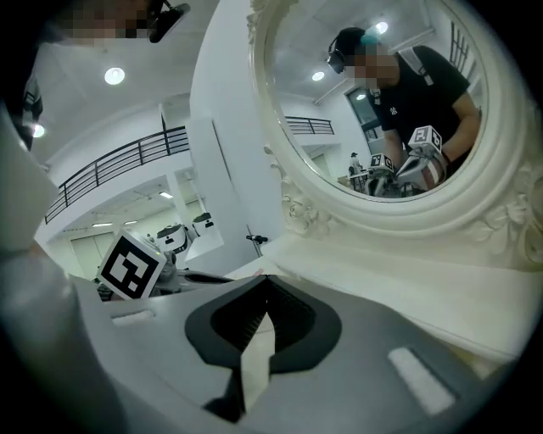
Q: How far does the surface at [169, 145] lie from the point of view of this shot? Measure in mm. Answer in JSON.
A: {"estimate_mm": 2727}
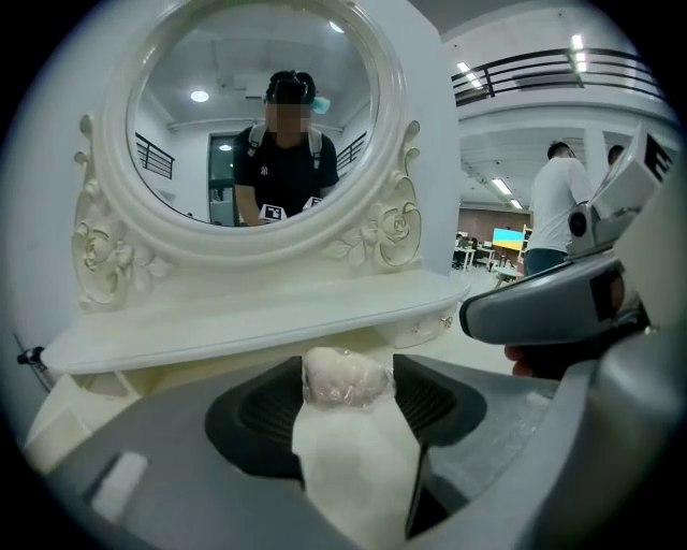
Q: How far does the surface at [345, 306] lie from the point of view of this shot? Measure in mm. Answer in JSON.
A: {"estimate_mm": 196}
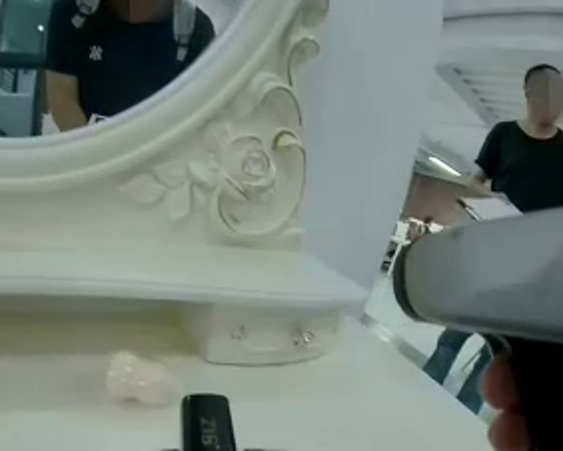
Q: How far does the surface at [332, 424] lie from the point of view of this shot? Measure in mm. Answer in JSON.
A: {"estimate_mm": 230}
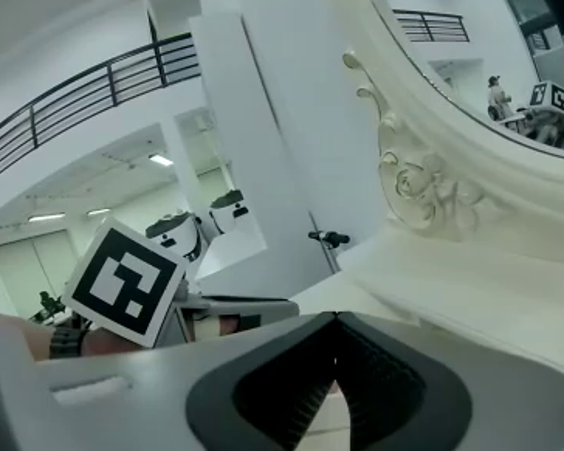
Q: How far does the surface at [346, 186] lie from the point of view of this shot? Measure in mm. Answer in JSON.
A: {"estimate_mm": 602}
